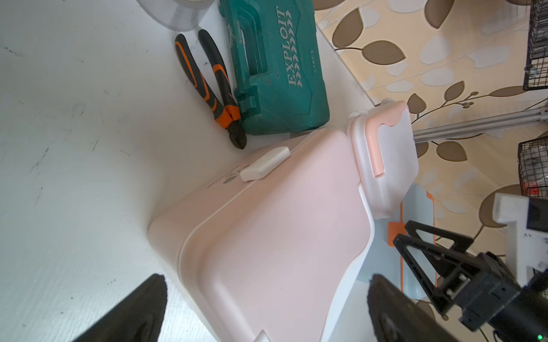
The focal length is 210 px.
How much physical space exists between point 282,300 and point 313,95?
0.32 meters

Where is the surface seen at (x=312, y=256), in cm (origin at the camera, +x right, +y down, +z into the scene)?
(3.2, 6.9, 17.7)

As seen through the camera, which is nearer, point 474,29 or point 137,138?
point 137,138

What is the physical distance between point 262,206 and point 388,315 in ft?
0.30

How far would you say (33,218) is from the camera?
17.2 centimetres

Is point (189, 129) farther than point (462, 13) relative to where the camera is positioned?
No

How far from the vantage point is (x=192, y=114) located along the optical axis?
274 mm

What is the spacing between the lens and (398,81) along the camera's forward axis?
0.64 metres

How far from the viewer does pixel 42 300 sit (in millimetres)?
173

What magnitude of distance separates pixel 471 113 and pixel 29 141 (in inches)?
40.52

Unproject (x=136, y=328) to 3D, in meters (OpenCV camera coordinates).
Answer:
(-0.050, 0.054, 0.074)

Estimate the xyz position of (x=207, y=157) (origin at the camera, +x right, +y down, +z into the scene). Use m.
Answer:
(-0.094, -0.018, 0.285)

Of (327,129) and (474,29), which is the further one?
(474,29)

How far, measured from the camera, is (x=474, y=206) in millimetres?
680

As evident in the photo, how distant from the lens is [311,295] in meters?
0.17

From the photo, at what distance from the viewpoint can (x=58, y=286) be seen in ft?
0.59

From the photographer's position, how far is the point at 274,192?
0.16 m

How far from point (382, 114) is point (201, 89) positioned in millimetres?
259

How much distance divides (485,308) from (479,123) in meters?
0.74

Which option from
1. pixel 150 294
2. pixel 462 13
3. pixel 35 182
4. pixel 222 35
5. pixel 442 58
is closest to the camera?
pixel 150 294

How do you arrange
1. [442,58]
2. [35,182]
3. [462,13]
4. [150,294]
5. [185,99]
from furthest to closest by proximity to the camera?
[442,58], [462,13], [185,99], [35,182], [150,294]

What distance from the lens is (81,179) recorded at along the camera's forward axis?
19.4 centimetres

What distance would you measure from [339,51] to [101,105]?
23.05 inches
